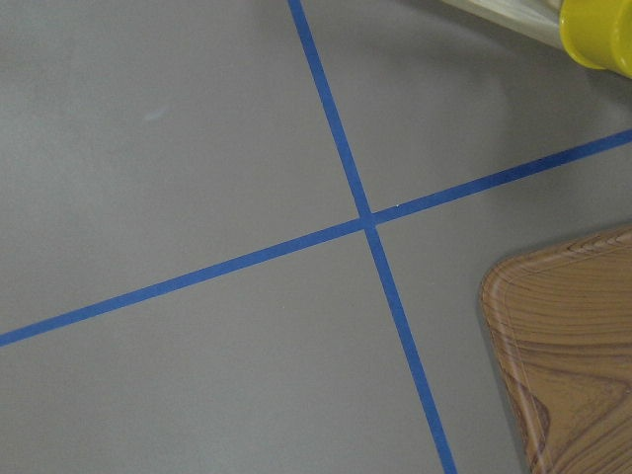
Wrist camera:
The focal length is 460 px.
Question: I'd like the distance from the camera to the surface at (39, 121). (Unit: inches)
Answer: 15.5 in, roughly.

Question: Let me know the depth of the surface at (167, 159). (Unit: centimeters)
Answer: About 38.5 cm from the camera.

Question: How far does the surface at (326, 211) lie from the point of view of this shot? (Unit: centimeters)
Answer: The camera is 37.5 cm from the surface at (326, 211).

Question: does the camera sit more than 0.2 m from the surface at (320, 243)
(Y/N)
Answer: Y

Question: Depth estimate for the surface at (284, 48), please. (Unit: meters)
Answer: Maybe 0.377 m.

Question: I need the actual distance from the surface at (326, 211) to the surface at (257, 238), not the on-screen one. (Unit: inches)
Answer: ~2.4 in

